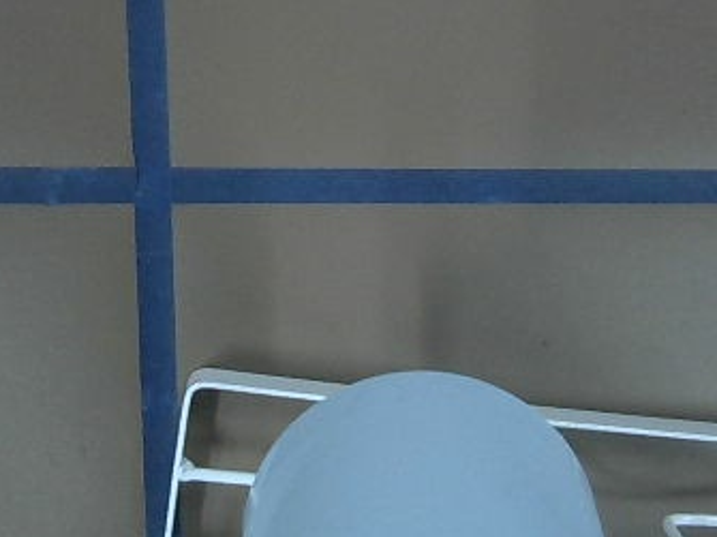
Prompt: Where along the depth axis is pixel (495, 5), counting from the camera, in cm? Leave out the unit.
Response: 27.4

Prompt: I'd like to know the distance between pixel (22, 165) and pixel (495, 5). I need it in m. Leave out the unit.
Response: 0.136

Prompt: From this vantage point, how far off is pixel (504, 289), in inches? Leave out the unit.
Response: 11.3

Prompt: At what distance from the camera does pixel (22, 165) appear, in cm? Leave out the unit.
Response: 26.7

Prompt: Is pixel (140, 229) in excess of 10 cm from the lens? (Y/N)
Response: Y

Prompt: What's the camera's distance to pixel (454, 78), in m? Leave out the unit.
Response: 0.276

